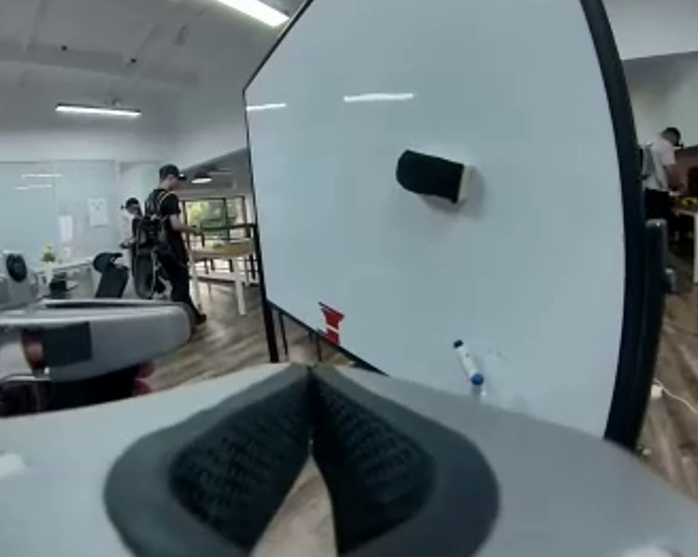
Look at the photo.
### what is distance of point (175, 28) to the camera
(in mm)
3170

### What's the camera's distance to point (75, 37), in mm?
2653

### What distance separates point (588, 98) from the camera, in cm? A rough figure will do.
27

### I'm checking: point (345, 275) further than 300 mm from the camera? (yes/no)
yes

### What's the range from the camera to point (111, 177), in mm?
4518

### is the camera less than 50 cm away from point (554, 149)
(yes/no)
yes

